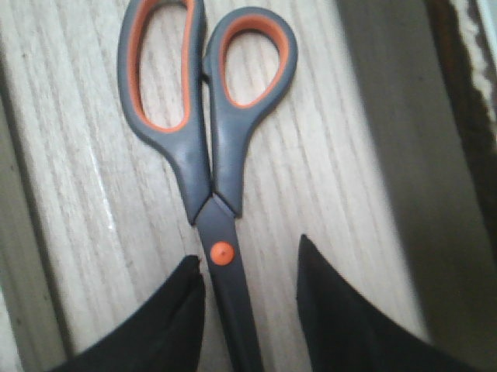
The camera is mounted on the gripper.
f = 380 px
up-down alignment to the scissors near [211, 194], tool frame: up 0.6 cm
required lateral move for the scissors near [211, 194]: left
remaining stroke from the jaw tips to the scissors near [211, 194]: 5.3 cm
